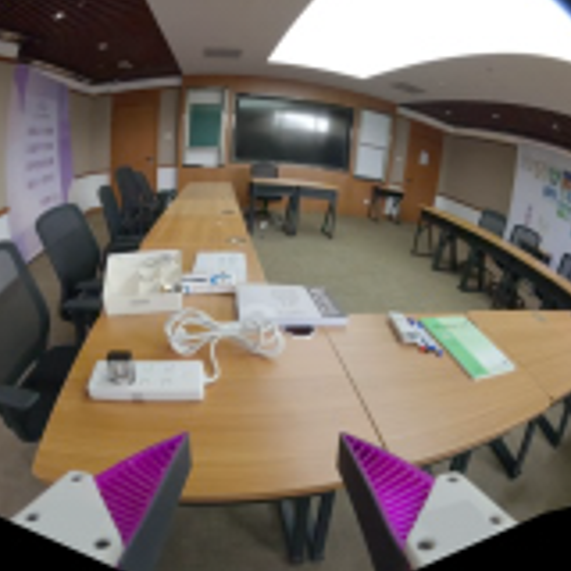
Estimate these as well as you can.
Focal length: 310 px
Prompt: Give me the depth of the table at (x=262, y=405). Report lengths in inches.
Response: 20.6 in

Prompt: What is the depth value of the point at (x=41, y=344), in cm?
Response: 96.2 cm

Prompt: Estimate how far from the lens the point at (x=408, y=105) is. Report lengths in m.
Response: 5.207 m

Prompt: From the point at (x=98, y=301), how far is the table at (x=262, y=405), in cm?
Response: 84.1 cm

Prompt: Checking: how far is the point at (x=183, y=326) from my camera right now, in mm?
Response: 723 mm

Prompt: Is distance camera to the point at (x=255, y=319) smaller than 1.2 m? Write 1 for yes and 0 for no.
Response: 1

